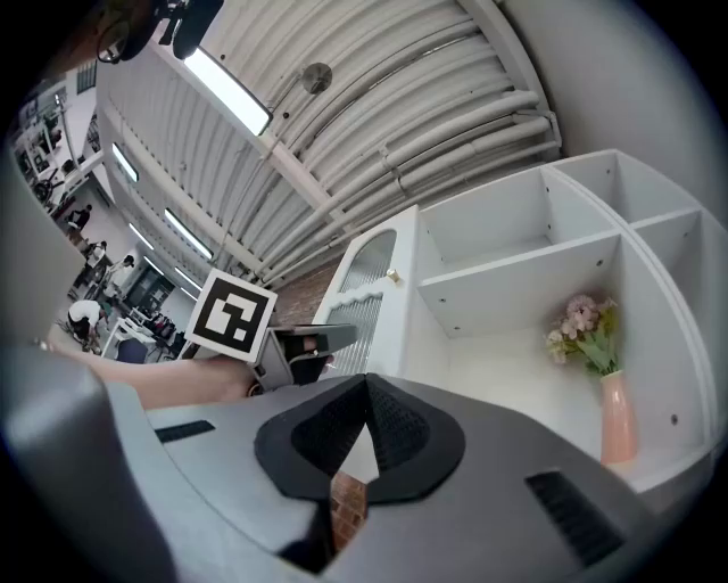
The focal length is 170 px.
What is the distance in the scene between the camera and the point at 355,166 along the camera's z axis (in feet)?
4.184

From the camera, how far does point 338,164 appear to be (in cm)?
128.8

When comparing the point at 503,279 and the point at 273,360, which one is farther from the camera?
the point at 503,279

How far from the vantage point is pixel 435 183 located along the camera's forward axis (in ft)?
3.091

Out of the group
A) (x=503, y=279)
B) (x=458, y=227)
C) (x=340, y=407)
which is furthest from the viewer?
(x=458, y=227)

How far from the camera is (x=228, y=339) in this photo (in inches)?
4.46

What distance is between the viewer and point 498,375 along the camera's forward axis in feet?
1.032

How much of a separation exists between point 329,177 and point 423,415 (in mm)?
1765

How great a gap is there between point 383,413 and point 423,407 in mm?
28

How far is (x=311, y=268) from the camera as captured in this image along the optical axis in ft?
6.470

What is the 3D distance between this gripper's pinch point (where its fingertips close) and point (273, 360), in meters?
0.077

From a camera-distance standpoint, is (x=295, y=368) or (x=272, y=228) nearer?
(x=295, y=368)

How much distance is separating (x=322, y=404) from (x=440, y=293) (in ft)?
0.997

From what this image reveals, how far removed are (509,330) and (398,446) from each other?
0.449m

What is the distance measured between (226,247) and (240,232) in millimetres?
405

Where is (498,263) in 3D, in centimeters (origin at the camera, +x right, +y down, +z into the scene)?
(22.0, -4.6, 23.8)

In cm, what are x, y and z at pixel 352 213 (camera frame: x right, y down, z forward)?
(-9.4, -59.4, 124.1)

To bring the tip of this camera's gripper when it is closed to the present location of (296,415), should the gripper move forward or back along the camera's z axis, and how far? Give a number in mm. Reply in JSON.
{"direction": "back", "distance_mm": 47}

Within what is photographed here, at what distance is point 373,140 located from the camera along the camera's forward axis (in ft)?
3.535

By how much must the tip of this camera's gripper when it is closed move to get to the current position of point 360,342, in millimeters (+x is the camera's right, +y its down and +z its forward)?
(-1, 42, 207)

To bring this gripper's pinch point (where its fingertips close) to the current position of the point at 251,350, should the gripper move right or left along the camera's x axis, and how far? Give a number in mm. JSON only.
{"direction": "left", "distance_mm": 85}

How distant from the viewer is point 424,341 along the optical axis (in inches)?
12.02

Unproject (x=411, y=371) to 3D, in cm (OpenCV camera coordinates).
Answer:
(7.0, 12.1, 24.0)

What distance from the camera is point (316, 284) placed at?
156.6 cm

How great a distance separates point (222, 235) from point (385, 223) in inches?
118.92

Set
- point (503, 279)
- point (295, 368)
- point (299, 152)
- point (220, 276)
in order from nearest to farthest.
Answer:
point (220, 276) < point (295, 368) < point (503, 279) < point (299, 152)

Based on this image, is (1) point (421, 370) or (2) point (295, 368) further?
(1) point (421, 370)
